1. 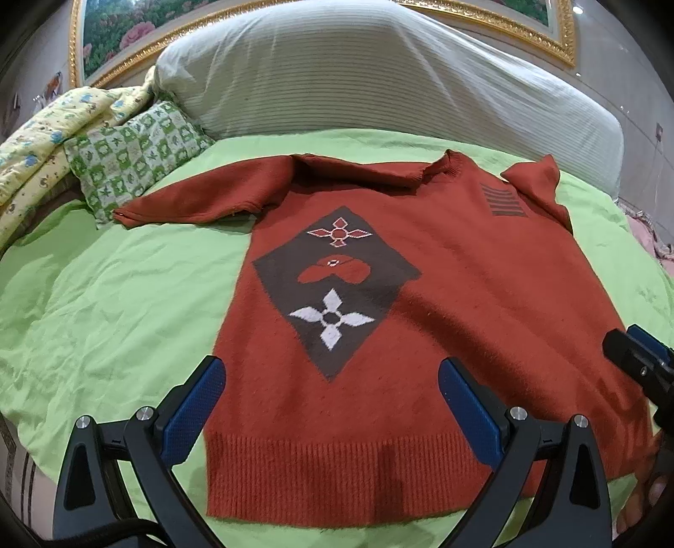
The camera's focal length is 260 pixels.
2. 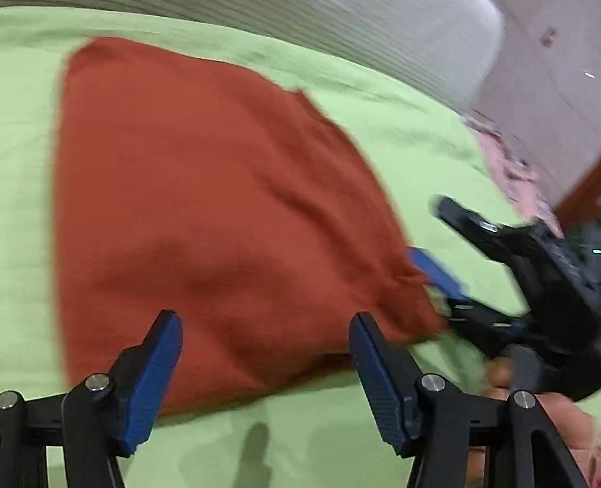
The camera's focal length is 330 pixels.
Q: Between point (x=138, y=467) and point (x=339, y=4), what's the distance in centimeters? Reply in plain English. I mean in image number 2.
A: Roughly 55.9 centimetres.
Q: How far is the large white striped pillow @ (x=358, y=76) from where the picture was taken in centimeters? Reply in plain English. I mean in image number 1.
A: I'd estimate 44.6 centimetres.
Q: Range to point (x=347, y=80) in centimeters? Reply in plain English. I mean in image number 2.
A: Its depth is about 45.1 centimetres.
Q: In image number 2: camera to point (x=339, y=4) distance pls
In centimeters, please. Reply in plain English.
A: Looks like 39.5 centimetres.
